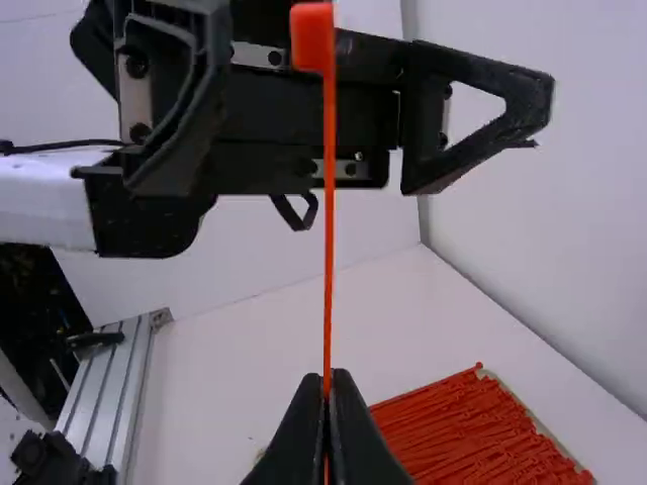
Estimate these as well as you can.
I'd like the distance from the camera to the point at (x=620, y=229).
48.9 centimetres.
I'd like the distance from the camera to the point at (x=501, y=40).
59.3 centimetres.
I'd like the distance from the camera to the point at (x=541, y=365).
60.7 centimetres.
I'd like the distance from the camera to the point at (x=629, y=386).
53.7 centimetres.
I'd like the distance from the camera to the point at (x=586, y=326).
58.0 centimetres.
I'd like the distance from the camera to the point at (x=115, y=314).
84.0 centimetres.
